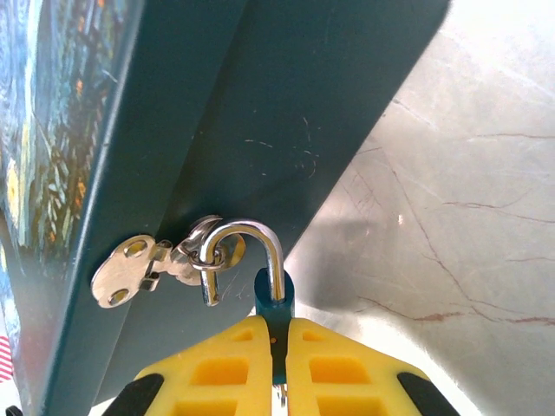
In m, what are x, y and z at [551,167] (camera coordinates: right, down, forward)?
(0.060, -0.009, 0.073)

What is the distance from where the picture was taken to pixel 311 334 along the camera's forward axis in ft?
0.27

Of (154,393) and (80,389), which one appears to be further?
(80,389)

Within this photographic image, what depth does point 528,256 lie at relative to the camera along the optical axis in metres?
0.08

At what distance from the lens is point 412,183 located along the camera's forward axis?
9.4 cm

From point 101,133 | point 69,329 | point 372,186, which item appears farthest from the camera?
point 372,186

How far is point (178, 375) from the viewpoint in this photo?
0.209 ft

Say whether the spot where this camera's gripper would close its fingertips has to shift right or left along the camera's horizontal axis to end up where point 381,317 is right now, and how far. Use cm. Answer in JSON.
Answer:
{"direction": "right", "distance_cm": 3.1}

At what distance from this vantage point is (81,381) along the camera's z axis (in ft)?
0.31

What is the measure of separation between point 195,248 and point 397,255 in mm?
57

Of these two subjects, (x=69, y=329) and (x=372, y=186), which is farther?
(x=372, y=186)

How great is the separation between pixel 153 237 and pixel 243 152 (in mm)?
27

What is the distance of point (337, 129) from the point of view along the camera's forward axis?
0.09 meters

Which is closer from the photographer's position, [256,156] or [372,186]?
[256,156]

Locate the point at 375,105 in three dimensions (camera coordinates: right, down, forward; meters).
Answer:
(0.029, -0.029, 0.095)

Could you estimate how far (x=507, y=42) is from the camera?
7.7 cm

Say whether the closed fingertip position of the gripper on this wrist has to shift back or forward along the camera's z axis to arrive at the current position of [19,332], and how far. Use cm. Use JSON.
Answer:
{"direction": "forward", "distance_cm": 2.1}

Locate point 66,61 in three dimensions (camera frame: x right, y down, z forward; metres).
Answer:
(-0.040, -0.029, 0.066)

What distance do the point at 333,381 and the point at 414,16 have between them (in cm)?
8.4

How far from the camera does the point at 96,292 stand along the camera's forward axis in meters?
0.07

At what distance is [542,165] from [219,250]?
78 mm

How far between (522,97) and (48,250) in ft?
0.38

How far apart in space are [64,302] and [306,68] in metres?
0.07

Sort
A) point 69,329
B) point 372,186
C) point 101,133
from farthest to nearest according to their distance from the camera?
point 372,186
point 69,329
point 101,133

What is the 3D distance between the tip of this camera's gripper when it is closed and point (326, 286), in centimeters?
3.0

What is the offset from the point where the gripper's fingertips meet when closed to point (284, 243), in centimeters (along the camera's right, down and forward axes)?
(0.2, -2.3, 2.8)

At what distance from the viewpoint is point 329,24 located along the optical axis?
0.07 m
